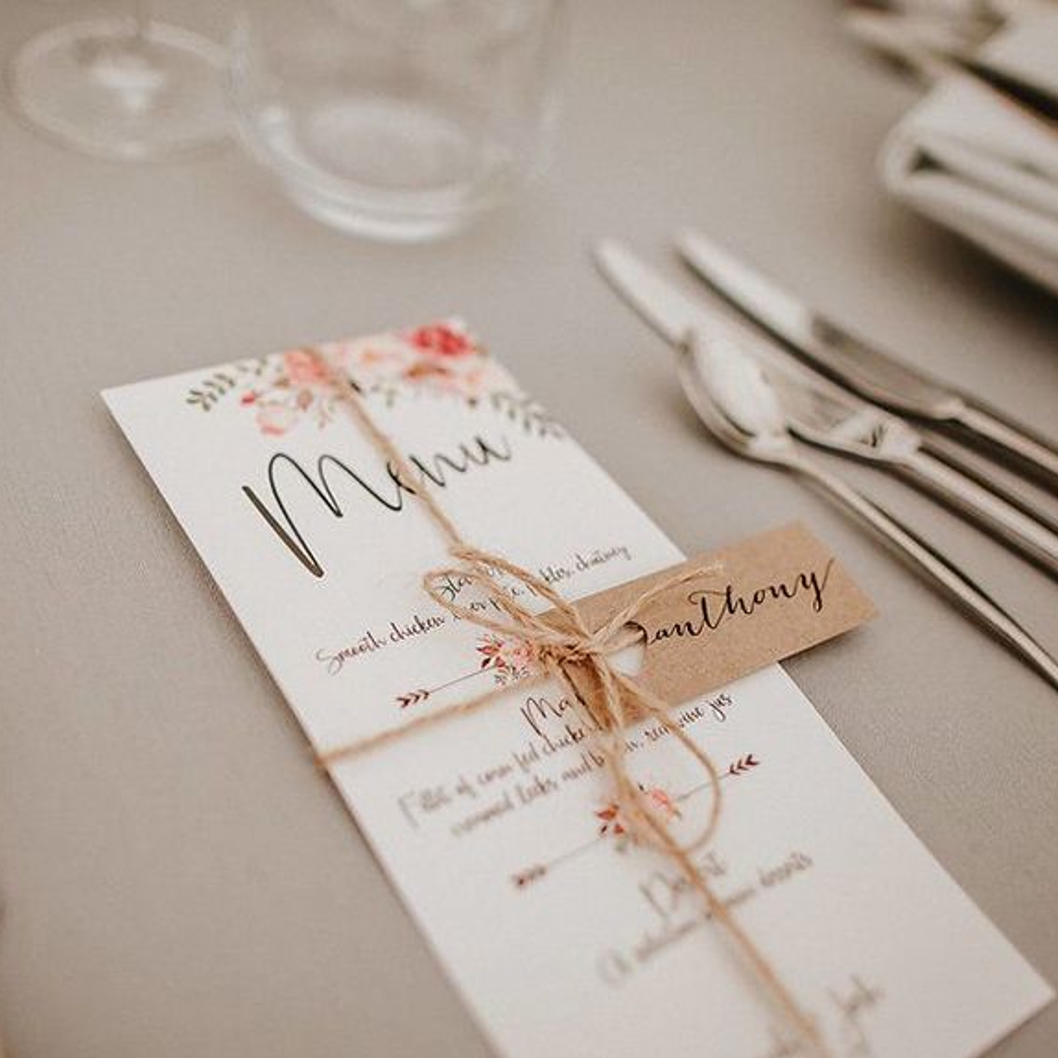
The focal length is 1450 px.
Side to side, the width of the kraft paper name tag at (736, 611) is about 3 cm.
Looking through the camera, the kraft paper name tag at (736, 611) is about 29 cm away.
